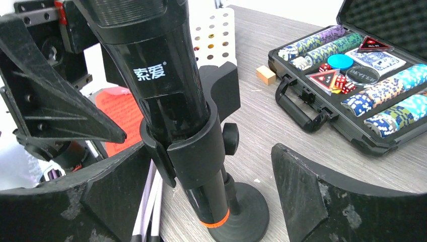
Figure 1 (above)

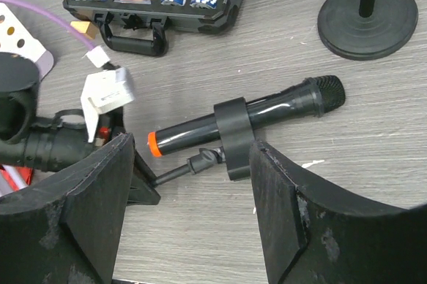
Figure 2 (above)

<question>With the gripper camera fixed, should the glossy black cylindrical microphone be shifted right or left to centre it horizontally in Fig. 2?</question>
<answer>left</answer>
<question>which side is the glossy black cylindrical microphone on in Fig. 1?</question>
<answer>left</answer>
